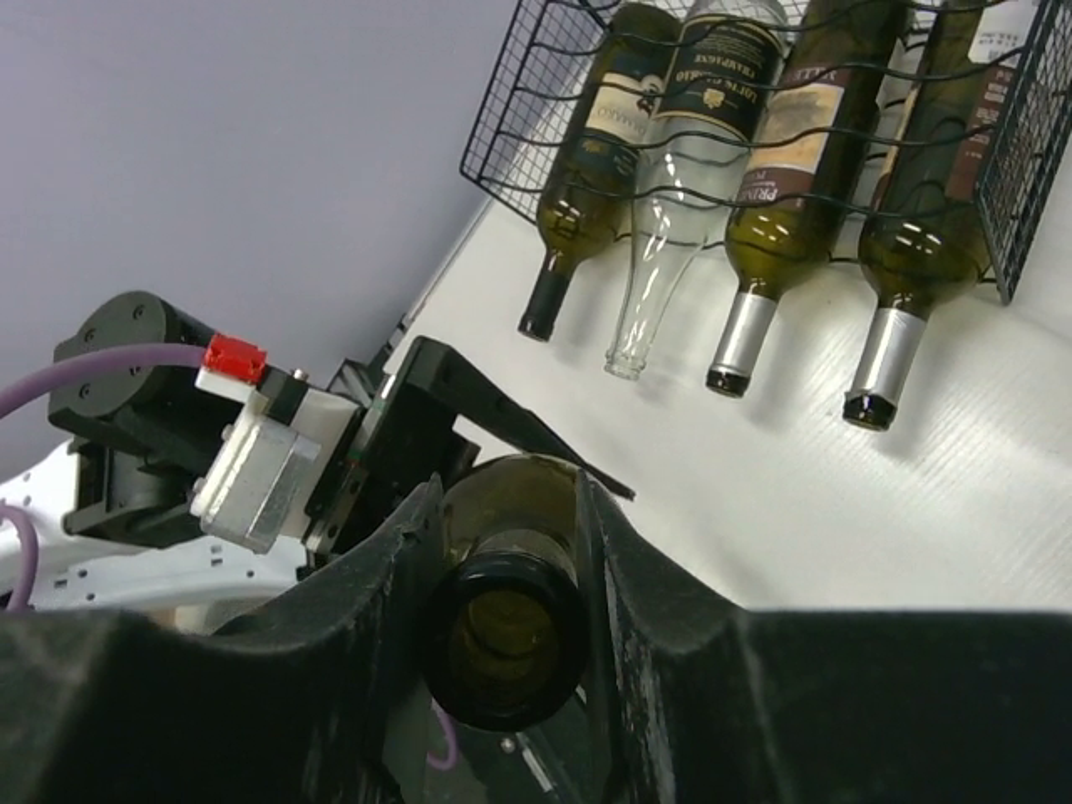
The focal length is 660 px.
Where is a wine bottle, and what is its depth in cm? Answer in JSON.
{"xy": [779, 238], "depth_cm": 42.9}
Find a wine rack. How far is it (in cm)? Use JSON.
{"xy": [1017, 158], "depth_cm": 33.9}
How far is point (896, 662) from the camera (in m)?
0.032
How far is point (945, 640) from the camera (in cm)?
3.3
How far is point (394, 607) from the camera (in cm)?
7.9
